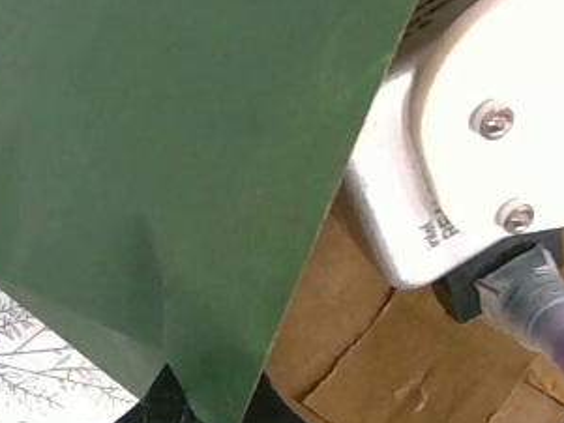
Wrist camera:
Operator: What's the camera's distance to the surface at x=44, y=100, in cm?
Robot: 14.0 centimeters.
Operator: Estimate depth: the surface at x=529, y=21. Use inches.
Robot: 4.2 inches.
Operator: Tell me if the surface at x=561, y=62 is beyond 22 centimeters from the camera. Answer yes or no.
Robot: No.
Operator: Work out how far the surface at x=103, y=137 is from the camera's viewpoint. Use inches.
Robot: 5.2 inches.
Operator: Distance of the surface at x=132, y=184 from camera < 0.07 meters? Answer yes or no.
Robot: No.
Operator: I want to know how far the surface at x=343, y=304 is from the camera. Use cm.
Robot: 19.4 centimeters.
